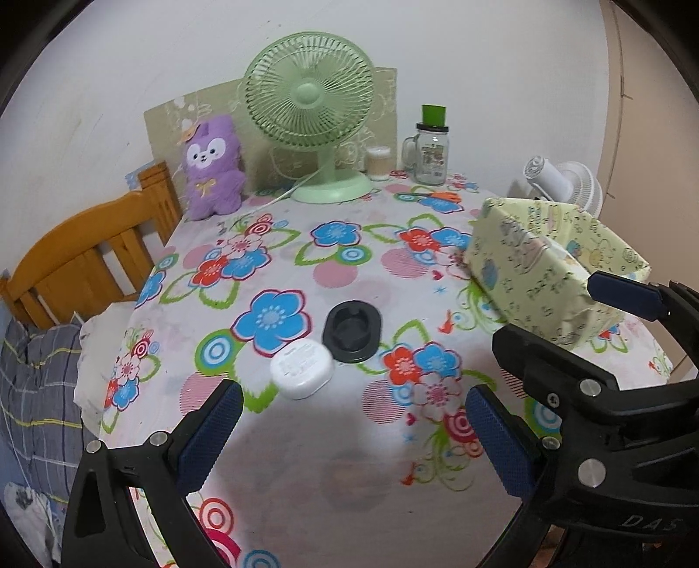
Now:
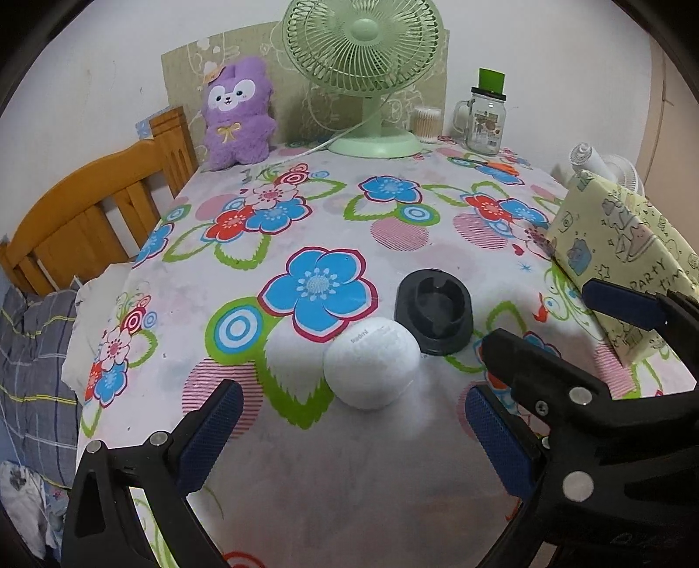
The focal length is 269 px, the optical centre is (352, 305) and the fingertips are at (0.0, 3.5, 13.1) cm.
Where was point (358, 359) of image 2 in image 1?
[288, 367]
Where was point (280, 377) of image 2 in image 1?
[244, 381]
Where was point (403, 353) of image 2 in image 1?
[316, 362]
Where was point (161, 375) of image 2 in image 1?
[164, 385]
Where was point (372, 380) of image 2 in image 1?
[296, 380]
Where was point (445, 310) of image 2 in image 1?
[362, 330]
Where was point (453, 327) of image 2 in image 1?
[359, 343]
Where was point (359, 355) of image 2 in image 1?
[289, 364]
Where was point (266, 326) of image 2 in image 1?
[235, 348]
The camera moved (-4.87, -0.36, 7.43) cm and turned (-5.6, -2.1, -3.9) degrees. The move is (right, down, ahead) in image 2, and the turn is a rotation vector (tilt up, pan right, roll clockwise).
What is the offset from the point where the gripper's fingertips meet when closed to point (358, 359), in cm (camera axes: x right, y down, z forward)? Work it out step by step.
Same point in image 1: (288, 367)
Lens distortion: small
With the camera's turn undone = (288, 367) rotated by (5.6, 2.1, 3.9) degrees = (296, 335)
Shift in x = 296 − 358 = -62 px
Pixels from centre = 296 − 352 = -56 px
Depth = (focal length × move right − pixels from centre × move ahead) ÷ shift = (269 × (-4.87) − (-56) × 7.43) ÷ (-62) = (-1310.03 − (-416.08)) ÷ (-62) = -893.95 ÷ (-62) = 14.4 cm
Right of the camera = (x − centre x) × depth ÷ focal length = (358 − 352) × 14.4 ÷ 269 = 0.3 cm
Down from the camera = (y − centre y) × depth ÷ focal length = (359 − 305) × 14.4 ÷ 269 = 2.9 cm
Offset = (right, down, depth) − fingertips = (0.3, 2.9, 14.4) − (0.0, 3.5, 13.1) = (0.3, -0.6, 1.3) cm
If I closed now, would that point be between the fingertips? maybe
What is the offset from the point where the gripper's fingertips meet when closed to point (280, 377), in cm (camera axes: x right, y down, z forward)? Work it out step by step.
Same point in image 1: (244, 381)
Lens distortion: too large to triangulate
Estimated depth ≈ 15.1 cm
Right of the camera ≈ -4.2 cm
Down from the camera ≈ 4.3 cm
Offset = (right, down, depth) − fingertips = (-4.2, 4.3, 15.1) − (0.0, 3.5, 13.1) = (-4.2, 0.8, 2.0) cm
If I closed now, would that point be between the fingertips? no
